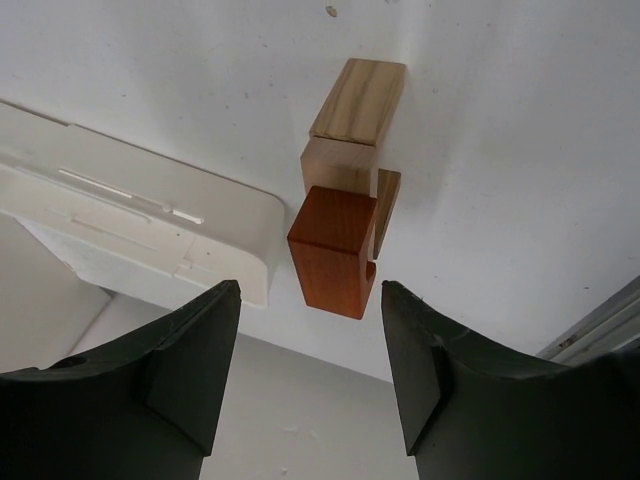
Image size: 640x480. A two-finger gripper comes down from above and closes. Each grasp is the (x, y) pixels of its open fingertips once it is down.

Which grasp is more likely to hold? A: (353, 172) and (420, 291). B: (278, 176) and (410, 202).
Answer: B

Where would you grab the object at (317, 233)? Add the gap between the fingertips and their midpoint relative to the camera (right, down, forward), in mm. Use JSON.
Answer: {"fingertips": [[295, 213], [405, 230]], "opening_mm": 53, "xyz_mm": [12, -11, 181]}

